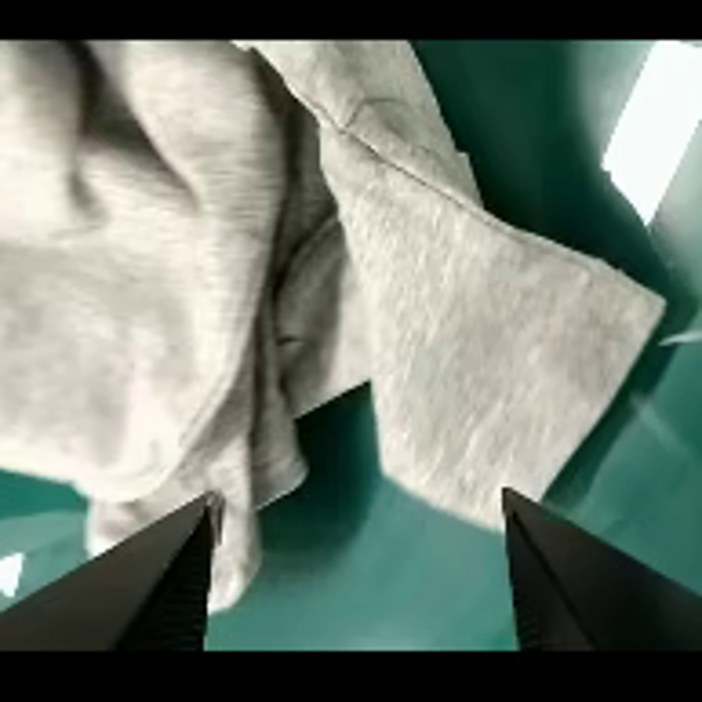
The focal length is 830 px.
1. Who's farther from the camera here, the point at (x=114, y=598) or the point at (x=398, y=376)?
the point at (x=398, y=376)
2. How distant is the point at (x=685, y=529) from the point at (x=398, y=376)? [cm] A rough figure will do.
roughly 9 cm
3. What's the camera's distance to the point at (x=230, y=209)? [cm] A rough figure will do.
roughly 23 cm
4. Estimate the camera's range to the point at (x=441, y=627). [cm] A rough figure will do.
roughly 28 cm
